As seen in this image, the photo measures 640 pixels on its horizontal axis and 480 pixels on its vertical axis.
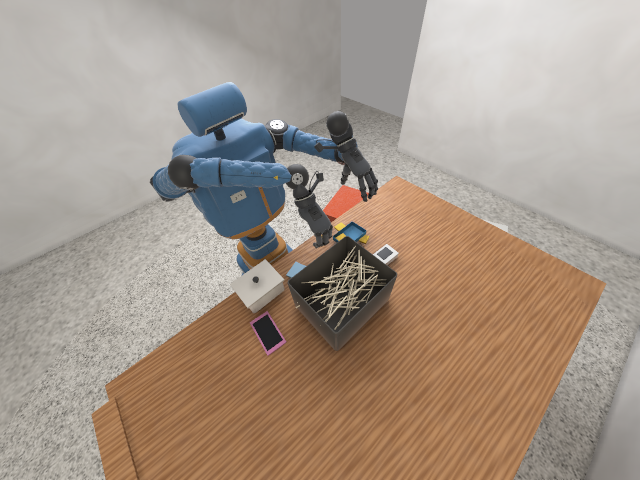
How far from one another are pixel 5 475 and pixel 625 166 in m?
4.40

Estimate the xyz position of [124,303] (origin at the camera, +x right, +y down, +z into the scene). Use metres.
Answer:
(-1.613, 0.524, 2.015)

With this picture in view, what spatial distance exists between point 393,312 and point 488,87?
7.272 feet

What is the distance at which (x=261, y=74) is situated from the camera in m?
2.85

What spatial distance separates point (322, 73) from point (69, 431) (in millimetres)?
4258

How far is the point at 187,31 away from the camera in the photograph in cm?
220.7

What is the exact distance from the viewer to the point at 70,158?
2.16 metres

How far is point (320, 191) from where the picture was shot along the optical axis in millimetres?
2746

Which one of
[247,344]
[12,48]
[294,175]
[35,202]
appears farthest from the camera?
[35,202]

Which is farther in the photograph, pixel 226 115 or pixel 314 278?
pixel 314 278

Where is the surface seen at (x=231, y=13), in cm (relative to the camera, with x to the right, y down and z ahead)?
(-85.1, -217.7, 234.7)

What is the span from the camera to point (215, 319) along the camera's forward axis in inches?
43.53

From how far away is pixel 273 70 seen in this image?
2.91m

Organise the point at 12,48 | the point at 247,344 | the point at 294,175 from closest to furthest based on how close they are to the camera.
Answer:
the point at 294,175 → the point at 247,344 → the point at 12,48

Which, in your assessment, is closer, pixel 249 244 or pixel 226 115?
pixel 226 115

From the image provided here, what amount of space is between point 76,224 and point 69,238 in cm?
17.3

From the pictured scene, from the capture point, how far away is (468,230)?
4.379 feet

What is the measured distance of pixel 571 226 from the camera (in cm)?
219.5

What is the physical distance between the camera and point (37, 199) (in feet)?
7.09

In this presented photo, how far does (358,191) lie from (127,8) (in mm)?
2359

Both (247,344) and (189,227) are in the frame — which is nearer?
(247,344)

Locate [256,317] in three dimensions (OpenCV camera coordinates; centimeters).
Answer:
(-28.6, 34.9, 110.0)

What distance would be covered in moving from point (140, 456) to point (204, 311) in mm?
1160
